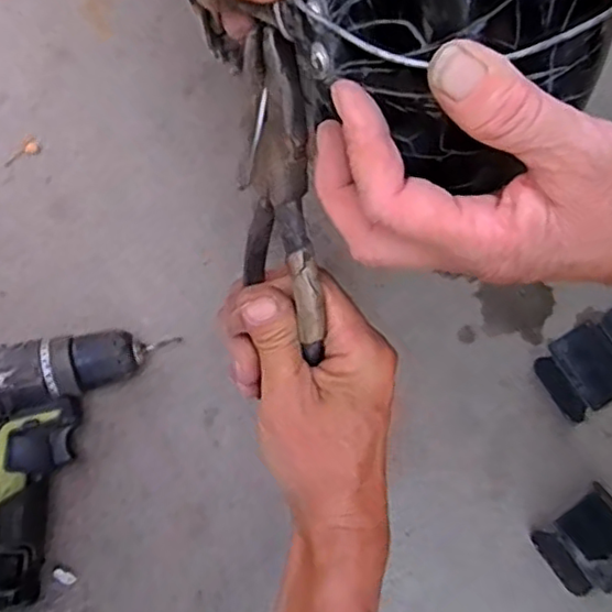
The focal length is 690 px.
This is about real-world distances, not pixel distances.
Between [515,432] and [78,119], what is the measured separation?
17.00 inches

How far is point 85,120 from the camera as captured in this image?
0.567 metres

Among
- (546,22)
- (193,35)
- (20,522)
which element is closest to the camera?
(546,22)

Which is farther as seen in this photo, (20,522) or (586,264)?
(20,522)

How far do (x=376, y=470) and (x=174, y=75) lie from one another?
387 mm

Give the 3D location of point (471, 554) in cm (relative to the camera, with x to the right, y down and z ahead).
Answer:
(12.5, 18.8, 52.4)

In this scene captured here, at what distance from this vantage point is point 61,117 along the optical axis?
568 millimetres

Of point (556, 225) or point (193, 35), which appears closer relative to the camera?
point (556, 225)

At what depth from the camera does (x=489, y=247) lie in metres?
0.235

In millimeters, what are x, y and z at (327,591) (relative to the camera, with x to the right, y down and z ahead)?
(10, 136, 329)

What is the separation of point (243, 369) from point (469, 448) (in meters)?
0.240

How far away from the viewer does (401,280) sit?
544mm

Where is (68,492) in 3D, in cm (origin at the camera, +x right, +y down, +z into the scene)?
(-17.9, 14.0, 51.6)

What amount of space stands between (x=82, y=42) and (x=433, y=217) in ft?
1.507

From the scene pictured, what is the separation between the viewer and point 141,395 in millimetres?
532

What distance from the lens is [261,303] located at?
0.317 meters

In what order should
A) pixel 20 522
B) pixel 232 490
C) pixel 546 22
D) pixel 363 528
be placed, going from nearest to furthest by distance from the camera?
pixel 546 22
pixel 363 528
pixel 20 522
pixel 232 490

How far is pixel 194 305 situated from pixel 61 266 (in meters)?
0.114

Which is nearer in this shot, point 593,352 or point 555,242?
point 555,242

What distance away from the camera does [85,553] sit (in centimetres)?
51.0

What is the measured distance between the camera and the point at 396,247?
263mm

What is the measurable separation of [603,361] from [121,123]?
43.1 centimetres

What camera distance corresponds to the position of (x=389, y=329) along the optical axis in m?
0.545
